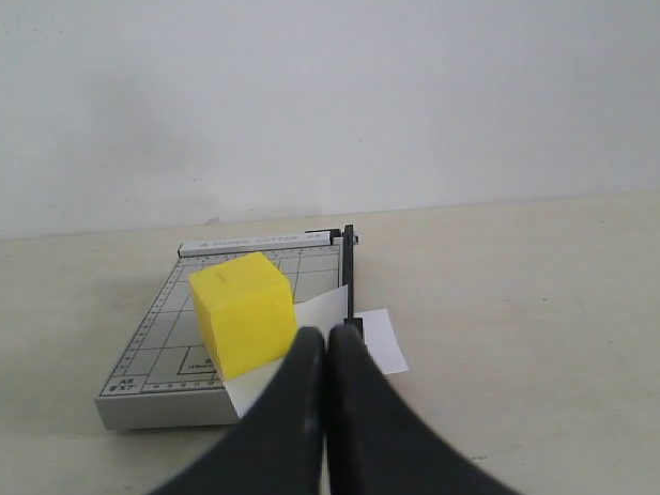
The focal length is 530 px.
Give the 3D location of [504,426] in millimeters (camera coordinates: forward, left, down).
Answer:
(374, -120, 123)

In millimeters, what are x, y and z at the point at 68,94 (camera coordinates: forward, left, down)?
(661, 329, -193)

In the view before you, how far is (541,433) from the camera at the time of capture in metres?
0.365

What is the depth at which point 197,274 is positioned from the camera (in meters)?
0.407

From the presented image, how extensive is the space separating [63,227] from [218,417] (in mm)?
496

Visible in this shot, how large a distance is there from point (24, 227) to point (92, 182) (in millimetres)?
138

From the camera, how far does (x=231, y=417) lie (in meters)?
0.393

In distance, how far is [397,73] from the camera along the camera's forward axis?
0.611m

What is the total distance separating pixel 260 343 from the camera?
39.0cm

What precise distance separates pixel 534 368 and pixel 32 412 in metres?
0.404

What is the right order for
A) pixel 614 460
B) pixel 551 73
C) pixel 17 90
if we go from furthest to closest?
pixel 17 90
pixel 551 73
pixel 614 460

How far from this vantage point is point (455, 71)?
605mm

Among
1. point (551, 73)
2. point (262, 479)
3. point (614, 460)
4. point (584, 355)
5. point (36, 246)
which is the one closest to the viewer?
point (262, 479)

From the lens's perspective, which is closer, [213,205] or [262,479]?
[262,479]

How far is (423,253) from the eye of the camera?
0.591 metres

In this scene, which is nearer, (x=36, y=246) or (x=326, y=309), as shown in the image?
(x=326, y=309)

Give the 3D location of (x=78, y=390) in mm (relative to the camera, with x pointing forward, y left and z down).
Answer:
(458, 214, 121)

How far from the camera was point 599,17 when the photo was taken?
0.564 metres

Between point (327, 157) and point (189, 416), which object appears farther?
point (327, 157)

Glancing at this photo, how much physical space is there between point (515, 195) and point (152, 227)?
49.3 cm

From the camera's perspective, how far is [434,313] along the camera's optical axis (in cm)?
49.3

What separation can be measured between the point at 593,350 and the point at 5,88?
721 mm

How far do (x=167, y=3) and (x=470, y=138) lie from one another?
39.0 centimetres
